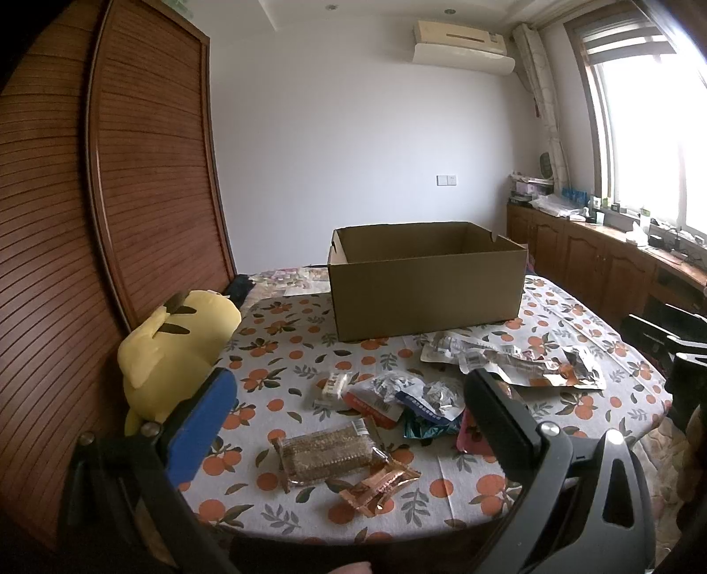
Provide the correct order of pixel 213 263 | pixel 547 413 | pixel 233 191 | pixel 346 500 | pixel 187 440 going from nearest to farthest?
pixel 187 440, pixel 346 500, pixel 547 413, pixel 213 263, pixel 233 191

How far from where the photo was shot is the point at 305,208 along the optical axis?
2098 millimetres

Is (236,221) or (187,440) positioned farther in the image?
(236,221)

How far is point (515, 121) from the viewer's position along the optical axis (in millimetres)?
1718

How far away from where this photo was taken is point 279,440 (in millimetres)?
227

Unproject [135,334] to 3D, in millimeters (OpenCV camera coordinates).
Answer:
(-500, 96, 479)

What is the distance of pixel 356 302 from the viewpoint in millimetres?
376

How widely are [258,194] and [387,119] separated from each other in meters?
1.20

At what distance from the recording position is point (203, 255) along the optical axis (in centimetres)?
100.9

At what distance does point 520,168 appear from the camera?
189.8cm

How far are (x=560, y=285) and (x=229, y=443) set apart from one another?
2015mm

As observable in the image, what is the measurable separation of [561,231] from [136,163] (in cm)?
222.5

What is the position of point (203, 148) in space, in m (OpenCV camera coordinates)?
(-0.664, -0.654, 0.964)

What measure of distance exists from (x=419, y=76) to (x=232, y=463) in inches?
97.39

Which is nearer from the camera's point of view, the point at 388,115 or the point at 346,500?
the point at 346,500

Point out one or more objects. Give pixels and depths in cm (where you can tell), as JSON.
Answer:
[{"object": "clear-wrapped brown bar", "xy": [329, 453]}, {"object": "cardboard box", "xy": [424, 283], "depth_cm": 36.6}, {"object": "yellow plush toy", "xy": [177, 349], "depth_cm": 51.5}, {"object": "long silver-and-orange pouches", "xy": [513, 362], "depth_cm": 26.9}, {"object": "small white packet", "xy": [334, 384], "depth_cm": 30.1}, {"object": "small copper-coloured wrapper", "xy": [380, 484], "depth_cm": 17.8}]

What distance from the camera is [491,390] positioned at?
0.08 m

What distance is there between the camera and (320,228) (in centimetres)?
216.7
